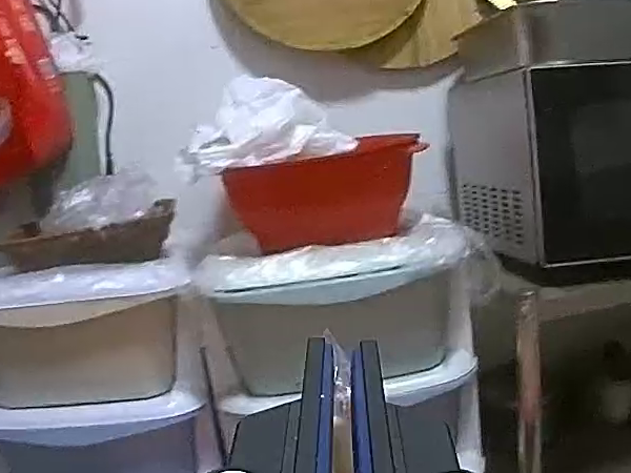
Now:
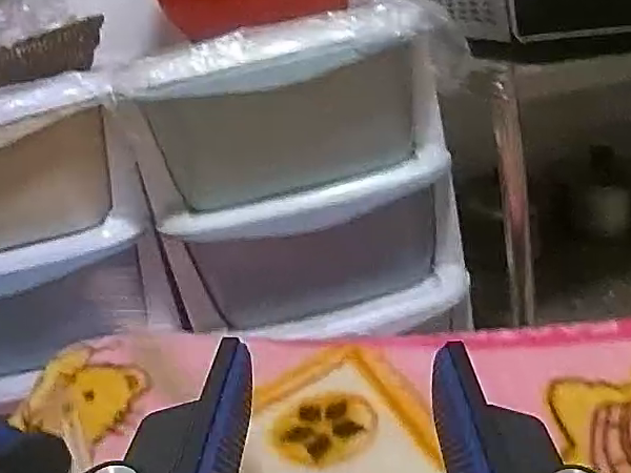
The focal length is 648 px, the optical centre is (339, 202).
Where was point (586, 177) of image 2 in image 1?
[597, 369]
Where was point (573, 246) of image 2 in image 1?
[580, 433]
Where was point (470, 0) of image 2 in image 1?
[504, 221]
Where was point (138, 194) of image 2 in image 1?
[200, 373]
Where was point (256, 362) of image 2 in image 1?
out of view
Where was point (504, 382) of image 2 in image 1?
out of view
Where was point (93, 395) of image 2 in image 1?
out of view
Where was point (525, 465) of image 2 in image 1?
on the gripper
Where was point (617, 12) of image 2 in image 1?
out of view
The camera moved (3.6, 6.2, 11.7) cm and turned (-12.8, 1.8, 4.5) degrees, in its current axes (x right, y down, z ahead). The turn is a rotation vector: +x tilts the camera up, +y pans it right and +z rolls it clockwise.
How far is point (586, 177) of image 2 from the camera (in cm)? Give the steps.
Same point in image 1: (597, 369)
Lens distortion: too large to triangulate
Estimated depth ≈ 100.7 cm
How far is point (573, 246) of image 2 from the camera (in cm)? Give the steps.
Same point in image 1: (580, 433)
Lens distortion: too large to triangulate
Estimated depth ≈ 99.8 cm
